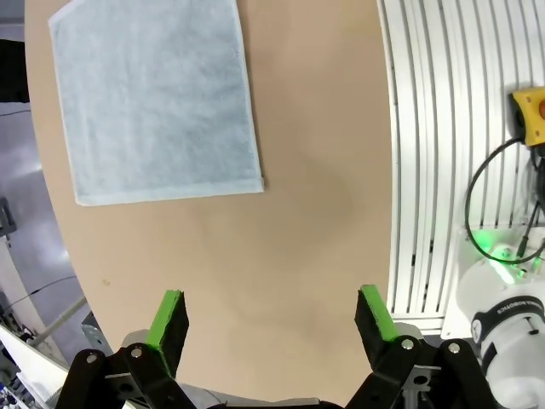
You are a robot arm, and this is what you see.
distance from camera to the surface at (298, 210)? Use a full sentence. In camera coordinates, the surface at (298, 210) has a depth of 363 millimetres.
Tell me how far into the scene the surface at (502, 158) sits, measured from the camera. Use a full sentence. The surface at (502, 158) is at a depth of 378 millimetres.
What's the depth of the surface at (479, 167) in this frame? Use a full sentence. The image puts the surface at (479, 167) at a depth of 397 millimetres.
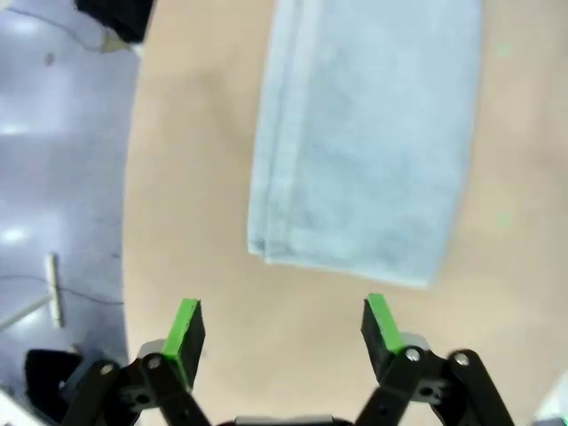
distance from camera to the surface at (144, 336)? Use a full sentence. In camera coordinates, the surface at (144, 336) has a depth of 363 millimetres.
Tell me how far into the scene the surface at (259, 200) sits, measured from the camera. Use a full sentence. The surface at (259, 200) is at a depth of 296 millimetres.
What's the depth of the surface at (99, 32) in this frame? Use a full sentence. The image puts the surface at (99, 32) at a depth of 1138 millimetres.
